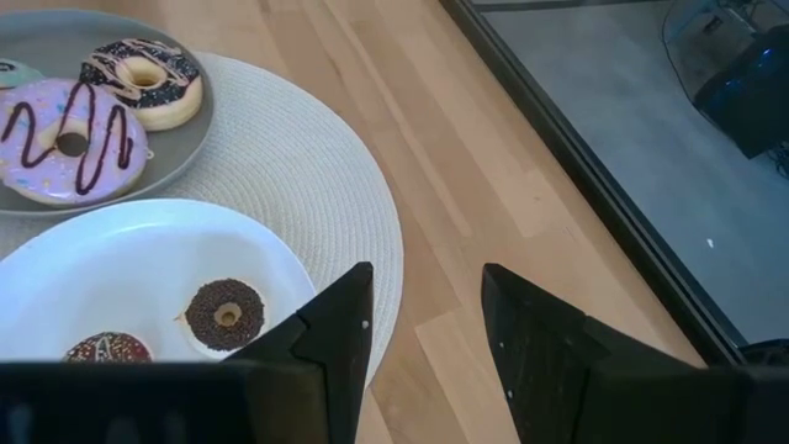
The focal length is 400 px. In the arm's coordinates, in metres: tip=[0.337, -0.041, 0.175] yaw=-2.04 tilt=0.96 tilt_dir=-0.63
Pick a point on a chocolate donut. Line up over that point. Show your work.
Chocolate donut: pixel (143, 69)
Going straight down, the gripper lands at: (342, 400)
Gap right in the picture ≈ -0.178 m
Gap up in the picture ≈ 0.219 m
Picture right, in the arm's axes = (cos(yaw), sin(yaw)) = (cos(-2.04), sin(-2.04)) = (-0.452, -0.892)
Picture up, in the arm's axes = (-sin(yaw), cos(yaw)) = (0.892, -0.452)
Move = gap right × picture right + gap up × picture up = -0.178 × (-0.452, -0.892) + 0.219 × (0.892, -0.452) = (0.276, 0.060) m
New position = tip + move = (0.337, -0.041) + (0.276, 0.060) = (0.613, 0.019) m
Distance to move = √(0.276² + 0.060²) = 0.282 m
Lined up before the move (within 0.02 m)? 0.282 ≥ 0.02, so no
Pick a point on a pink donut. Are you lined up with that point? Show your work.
Pink donut: pixel (56, 106)
Going straight down, the gripper lands at: (342, 400)
Gap right in the picture ≈ -0.199 m
Gap up in the picture ≈ 0.148 m
Picture right, in the arm's axes = (cos(yaw), sin(yaw)) = (cos(-2.04), sin(-2.04)) = (-0.452, -0.892)
Picture up, in the arm's axes = (-sin(yaw), cos(yaw)) = (0.892, -0.452)
Move = gap right × picture right + gap up × picture up = -0.199 × (-0.452, -0.892) + 0.148 × (0.892, -0.452) = (0.222, 0.111) m
New position = tip + move = (0.337, -0.041) + (0.222, 0.111) = (0.559, 0.070) m
Distance to move = √(0.222² + 0.111²) = 0.248 m
Lined up (within 0.02 m)? 0.248 ≥ 0.02, so no
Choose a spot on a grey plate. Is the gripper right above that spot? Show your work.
Grey plate: pixel (51, 38)
Going straight down, the gripper lands at: (342, 400)
Gap right in the picture ≈ -0.259 m
Gap up in the picture ≈ 0.250 m
Picture right, in the arm's axes = (cos(yaw), sin(yaw)) = (cos(-2.04), sin(-2.04)) = (-0.452, -0.892)
Picture up, in the arm's axes = (-sin(yaw), cos(yaw)) = (0.892, -0.452)
Move = gap right × picture right + gap up × picture up = -0.259 × (-0.452, -0.892) + 0.250 × (0.892, -0.452) = (0.340, 0.118) m
New position = tip + move = (0.337, -0.041) + (0.340, 0.118) = (0.677, 0.077) m
Distance to move = √(0.340² + 0.118²) = 0.360 m
Lined up (within 0.02 m)? 0.360 ≥ 0.02, so no
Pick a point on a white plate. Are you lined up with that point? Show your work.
White plate: pixel (107, 275)
Going straight down, the gripper lands at: (342, 400)
Gap right in the picture ≈ -0.158 m
Gap up in the picture ≈ 0.064 m
Picture right, in the arm's axes = (cos(yaw), sin(yaw)) = (cos(-2.04), sin(-2.04)) = (-0.452, -0.892)
Picture up, in the arm's axes = (-sin(yaw), cos(yaw)) = (0.892, -0.452)
Move = gap right × picture right + gap up × picture up = -0.158 × (-0.452, -0.892) + 0.064 × (0.892, -0.452) = (0.129, 0.112) m
New position = tip + move = (0.337, -0.041) + (0.129, 0.112) = (0.466, 0.071) m
Distance to move = √(0.129² + 0.112²) = 0.171 m
Lined up (within 0.02 m)? 0.171 ≥ 0.02, so no
